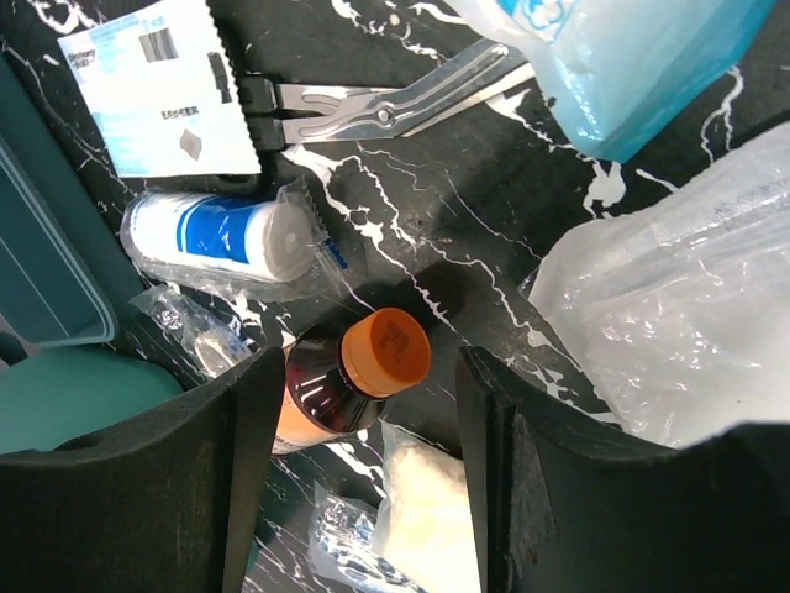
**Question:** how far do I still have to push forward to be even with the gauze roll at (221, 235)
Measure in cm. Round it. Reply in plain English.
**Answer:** The approach-axis offset between the TCP and the gauze roll at (221, 235) is 5 cm.

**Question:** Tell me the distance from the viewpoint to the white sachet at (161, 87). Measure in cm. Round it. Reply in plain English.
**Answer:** The estimated depth of the white sachet at (161, 87) from the camera is 18 cm.

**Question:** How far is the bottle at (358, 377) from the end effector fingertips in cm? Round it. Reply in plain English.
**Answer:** The bottle at (358, 377) is located 2 cm from the end effector's fingertips.

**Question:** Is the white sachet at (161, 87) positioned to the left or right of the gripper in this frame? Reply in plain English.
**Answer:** To reach the white sachet at (161, 87), the hand has to go left.

